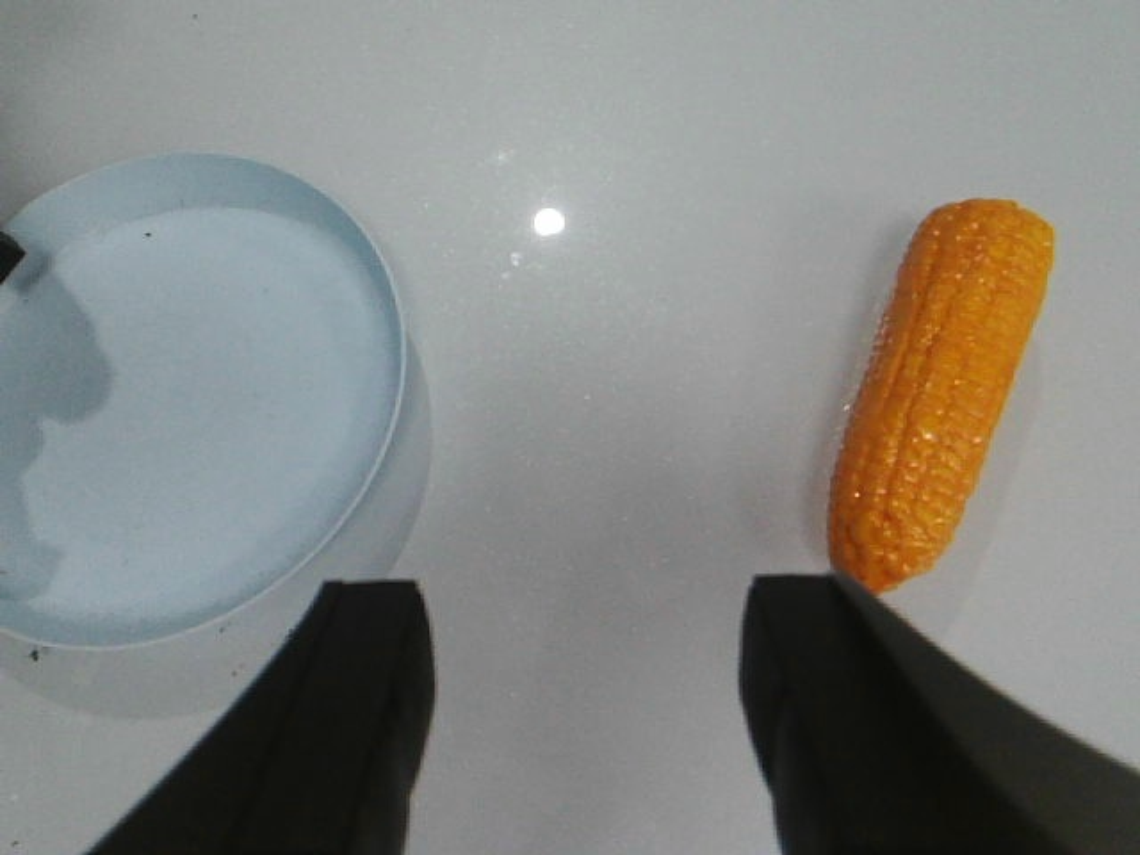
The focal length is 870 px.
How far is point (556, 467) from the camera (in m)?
0.307
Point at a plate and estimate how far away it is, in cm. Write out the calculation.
Position in the image: (203, 351)
Edges: (203, 155), (203, 622)
Apparent span = 622 - 155 = 467 px
True span ≈ 17.6 cm
Depth = focal length × true span / apparent span = 870 × 17.6 / 467 = 32.8 cm
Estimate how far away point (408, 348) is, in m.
0.326
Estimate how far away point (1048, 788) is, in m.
0.069
